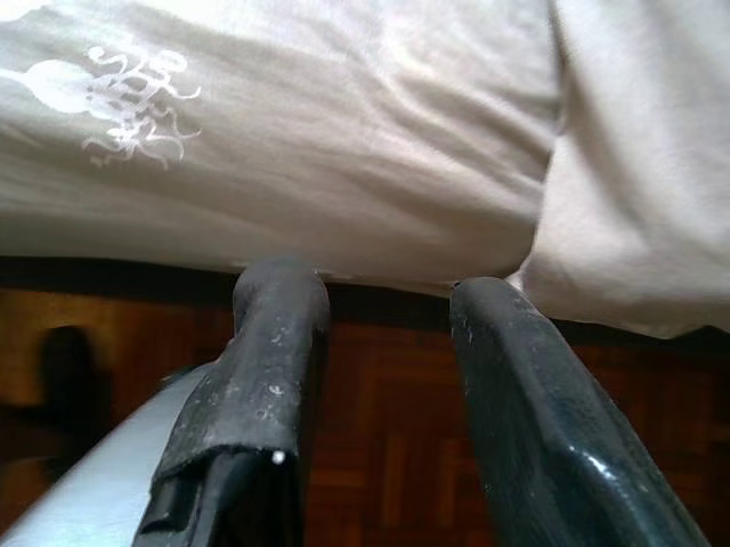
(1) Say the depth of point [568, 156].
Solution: 7.7 inches
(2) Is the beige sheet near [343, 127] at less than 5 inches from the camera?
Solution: Nope
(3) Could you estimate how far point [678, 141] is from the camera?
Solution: 5.9 inches
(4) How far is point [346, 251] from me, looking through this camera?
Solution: 8.9 inches
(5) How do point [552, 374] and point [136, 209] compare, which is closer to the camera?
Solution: Point [552, 374]
